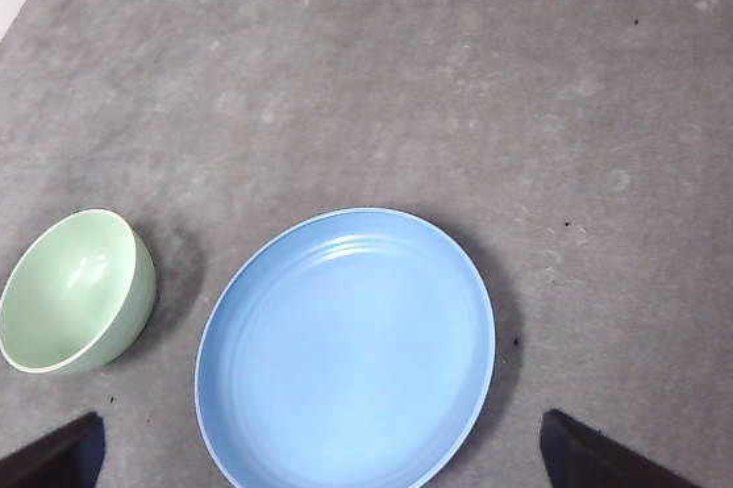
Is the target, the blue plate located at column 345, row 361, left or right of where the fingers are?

right

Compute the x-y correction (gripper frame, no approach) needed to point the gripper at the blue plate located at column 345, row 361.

right: 1.4 cm and down: 10.9 cm

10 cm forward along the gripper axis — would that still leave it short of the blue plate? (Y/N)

Y

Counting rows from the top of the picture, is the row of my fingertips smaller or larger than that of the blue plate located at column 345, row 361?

larger

